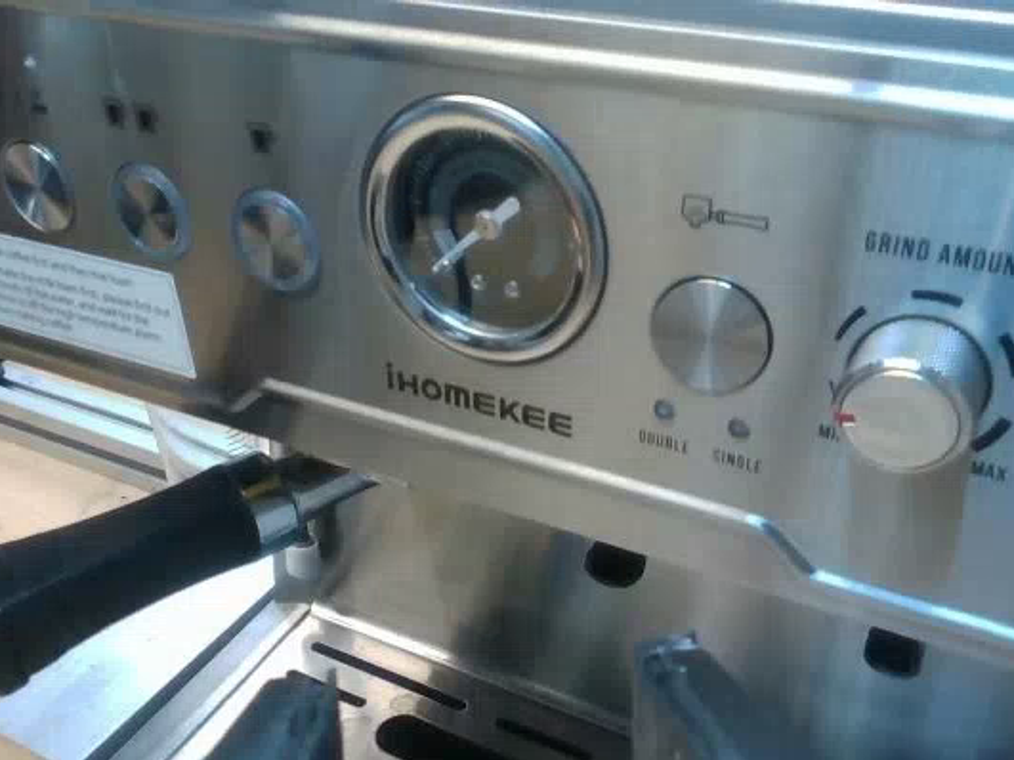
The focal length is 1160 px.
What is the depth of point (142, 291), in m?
0.248
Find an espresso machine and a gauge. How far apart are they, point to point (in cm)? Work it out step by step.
Espresso machine: at (661, 291), depth ≈ 18.6 cm
Gauge: at (484, 214), depth ≈ 19.7 cm
Gap across the image ≈ 3.2 cm
Depth gap = 19.7 − 18.6 = 1.1 cm
Distance = √(gap across the image² + depth gap²) = √(3.2² + 1.1²) = 3.4 cm
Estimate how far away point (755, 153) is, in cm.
16.7
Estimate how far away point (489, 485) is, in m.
0.228
